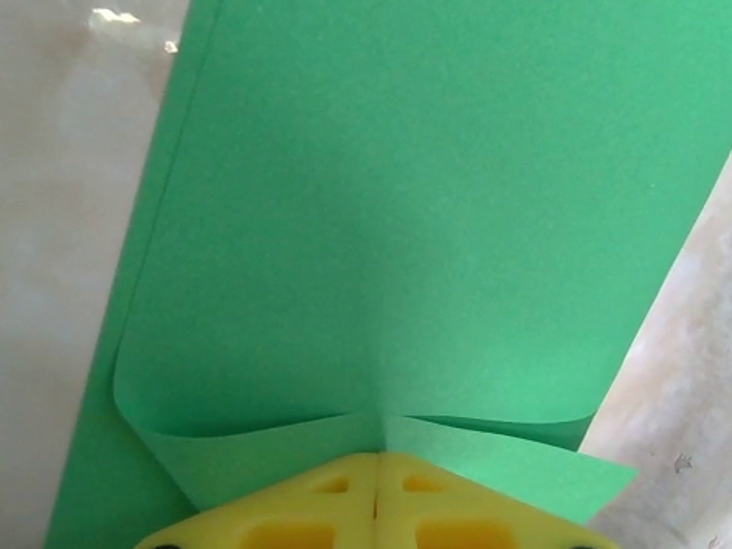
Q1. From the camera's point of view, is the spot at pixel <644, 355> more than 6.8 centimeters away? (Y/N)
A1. Y

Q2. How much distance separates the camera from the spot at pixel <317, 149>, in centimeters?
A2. approx. 6.5 centimeters

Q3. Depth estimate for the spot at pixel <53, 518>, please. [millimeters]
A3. approx. 66 millimeters

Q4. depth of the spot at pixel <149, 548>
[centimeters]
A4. approx. 6.5 centimeters

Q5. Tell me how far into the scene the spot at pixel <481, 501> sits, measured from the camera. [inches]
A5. approx. 2.9 inches

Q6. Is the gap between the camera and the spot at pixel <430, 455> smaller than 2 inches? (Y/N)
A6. N

